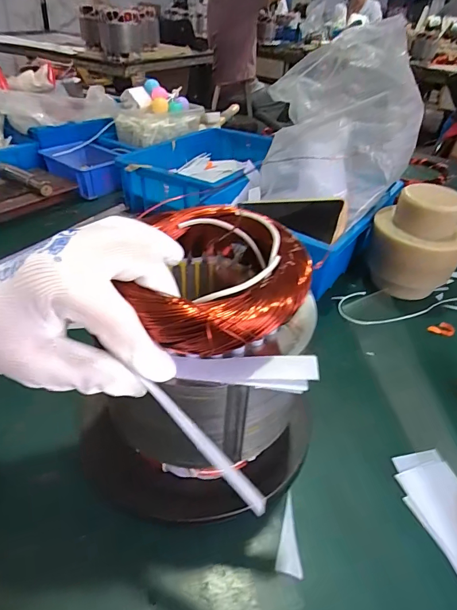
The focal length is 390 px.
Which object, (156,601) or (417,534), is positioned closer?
(156,601)

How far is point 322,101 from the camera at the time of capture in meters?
0.494

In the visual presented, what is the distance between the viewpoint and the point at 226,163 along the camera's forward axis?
758mm

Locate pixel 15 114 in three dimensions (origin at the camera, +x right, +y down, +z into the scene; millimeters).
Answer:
(-376, -336, 695)

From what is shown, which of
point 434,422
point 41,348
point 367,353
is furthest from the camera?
point 367,353

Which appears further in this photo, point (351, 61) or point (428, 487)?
point (351, 61)

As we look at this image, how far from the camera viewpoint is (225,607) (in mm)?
250

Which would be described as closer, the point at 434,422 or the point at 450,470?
the point at 450,470

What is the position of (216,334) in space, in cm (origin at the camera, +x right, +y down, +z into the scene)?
(-0.6, 1.5, 20.2)

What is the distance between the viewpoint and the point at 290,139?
546 mm

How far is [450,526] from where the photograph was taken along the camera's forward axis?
29.0 centimetres

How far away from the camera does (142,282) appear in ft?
0.711

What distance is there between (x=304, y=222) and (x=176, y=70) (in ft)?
5.167

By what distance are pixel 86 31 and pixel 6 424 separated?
81.63 inches

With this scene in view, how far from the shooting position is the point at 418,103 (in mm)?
474

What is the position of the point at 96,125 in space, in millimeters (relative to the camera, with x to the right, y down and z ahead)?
(-252, -343, 752)

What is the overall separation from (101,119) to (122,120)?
0.163 feet

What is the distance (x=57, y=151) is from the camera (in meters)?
0.724

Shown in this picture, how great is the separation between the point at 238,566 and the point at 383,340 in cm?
28.7

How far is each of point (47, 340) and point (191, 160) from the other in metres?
0.627

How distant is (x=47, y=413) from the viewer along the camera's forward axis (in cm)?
33.2

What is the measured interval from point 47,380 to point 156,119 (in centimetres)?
63.7

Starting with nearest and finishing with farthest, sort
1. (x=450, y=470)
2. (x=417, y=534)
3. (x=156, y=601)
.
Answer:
(x=156, y=601)
(x=417, y=534)
(x=450, y=470)
